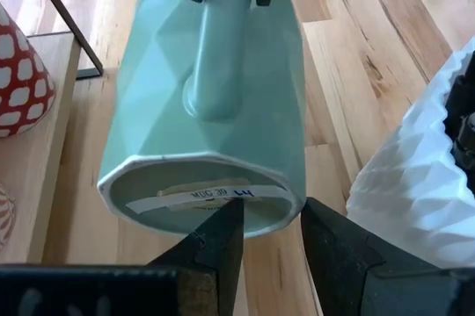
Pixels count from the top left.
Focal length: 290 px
To aim the arm at the green mug at column 206, row 145, jog it 2.1 cm left and 3.4 cm up.
The distance from the camera to the green mug at column 206, row 145 is 7.5 cm.
